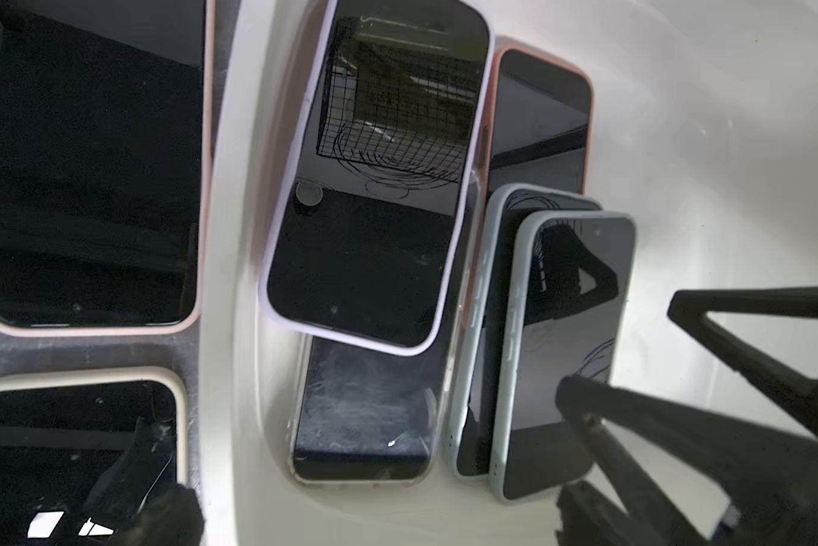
Aligning with the phone at (366, 221). Lateral correction? Vertical correction? -> 0.4 centimeters left, 3.2 centimeters up
From the tips of the fingers, how far forward along the approach axis is the phone at (366, 221)? -> 9.1 centimeters
